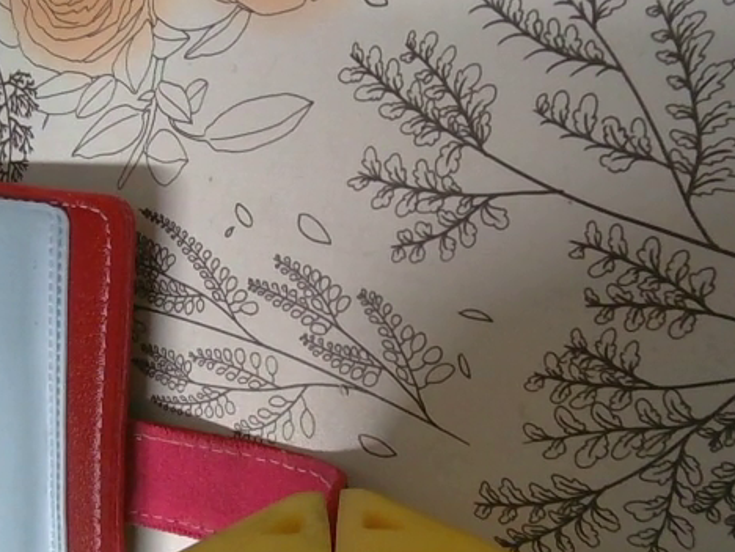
### Along the direction of approach, how far does the red strap at [195, 482] lie ahead of the tips?
17mm

### Identify whether the red strap at [195, 482] is left or right of the gripper in the image.
a. right
b. left
b

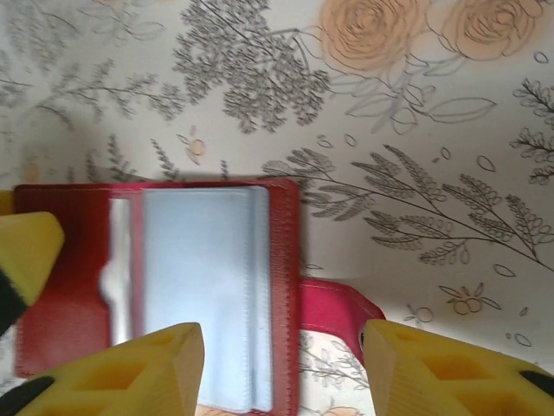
### Along the direction of approach, how far does the red wallet at [64, 328] lie ahead of the tips?
a. 42mm
b. 17mm
c. 26mm
d. 66mm
d

### Identify whether the red wallet at [64, 328] is left or right of the gripper in the image.
a. left
b. right
a

